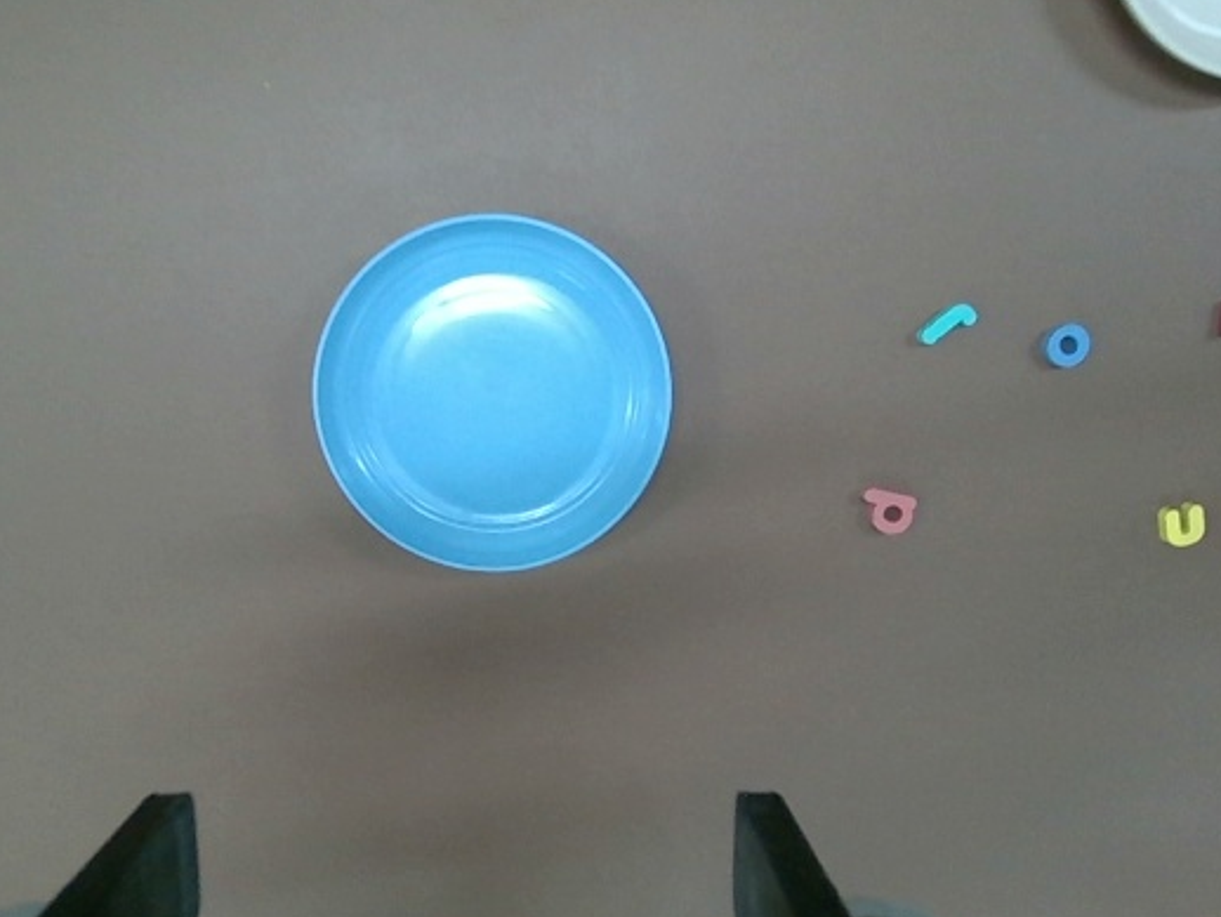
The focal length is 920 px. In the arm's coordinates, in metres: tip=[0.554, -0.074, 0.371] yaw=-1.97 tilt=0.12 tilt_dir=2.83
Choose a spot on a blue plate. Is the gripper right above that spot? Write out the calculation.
Blue plate: at (493, 392)
Spot straight below the gripper: (500, 444)
Gap right in the picture ~ -0.003 m
Gap up in the picture ~ 0.029 m
Picture right, in the arm's axes = (cos(yaw), sin(yaw)) = (cos(-1.97), sin(-1.97)) = (-0.389, -0.921)
Picture up, in the arm's axes = (-sin(yaw), cos(yaw)) = (0.921, -0.389)
Move = gap right * picture right + gap up * picture up = -0.003 * (-0.389, -0.921) + 0.029 * (0.921, -0.389) = (0.028, -0.009) m
Target = tip + move = (0.554, -0.074) + (0.028, -0.009) = (0.582, -0.083) m
Length of the move = sqrt(0.028**2 + (-0.009)**2) = 0.029 m
Lined up (within 0.02 m)? 0.029 >= 0.02, so no
